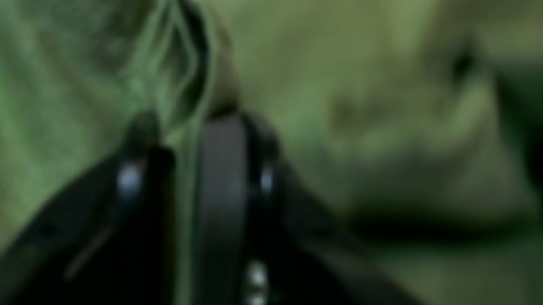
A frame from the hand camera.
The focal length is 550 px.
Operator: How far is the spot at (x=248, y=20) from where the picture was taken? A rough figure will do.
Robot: 7 inches.
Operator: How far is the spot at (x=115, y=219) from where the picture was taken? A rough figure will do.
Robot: 3 inches.
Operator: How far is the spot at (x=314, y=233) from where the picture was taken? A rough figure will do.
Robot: 3 inches.
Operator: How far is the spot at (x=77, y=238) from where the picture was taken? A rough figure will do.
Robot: 3 inches.
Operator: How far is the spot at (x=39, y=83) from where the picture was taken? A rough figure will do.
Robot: 5 inches.
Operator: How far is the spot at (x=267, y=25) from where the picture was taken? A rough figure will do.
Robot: 7 inches.
